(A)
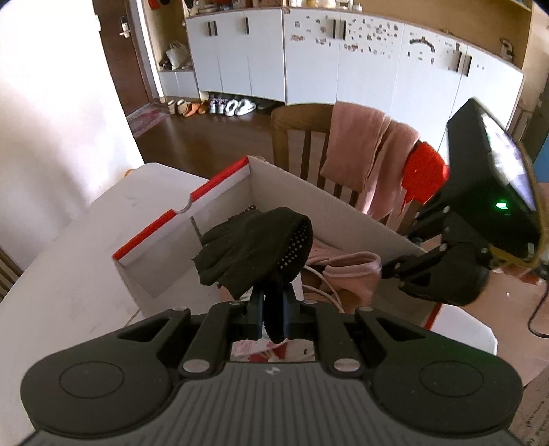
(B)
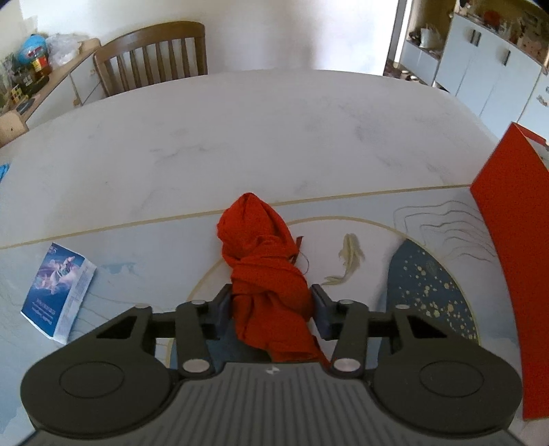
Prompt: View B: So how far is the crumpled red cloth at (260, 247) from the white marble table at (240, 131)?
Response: 0.188 m

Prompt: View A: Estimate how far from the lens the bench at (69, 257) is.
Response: 0.362 m

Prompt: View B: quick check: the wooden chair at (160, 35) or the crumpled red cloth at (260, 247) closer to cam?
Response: the crumpled red cloth

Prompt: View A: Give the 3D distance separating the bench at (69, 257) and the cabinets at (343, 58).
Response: 1.826 m

